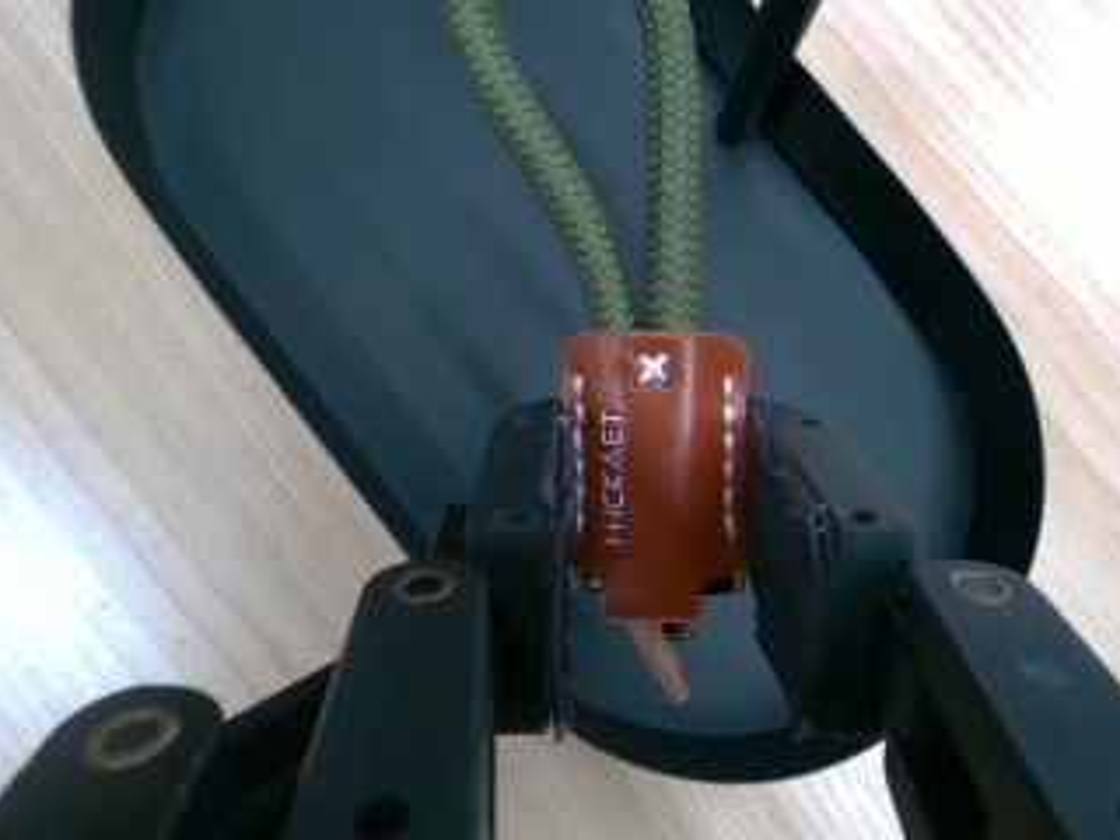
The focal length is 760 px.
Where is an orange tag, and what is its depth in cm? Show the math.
Position in the image: (649, 383)
Edges: (654, 334), (654, 621)
Apparent size = 621 - 334 = 287 px
Actual size: about 3.6 cm
Depth = focal length * actual size / apparent size = 760 * 3.6 / 287 = 9.5 cm
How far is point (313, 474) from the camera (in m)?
0.209
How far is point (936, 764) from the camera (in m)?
0.068
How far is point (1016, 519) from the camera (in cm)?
19.7
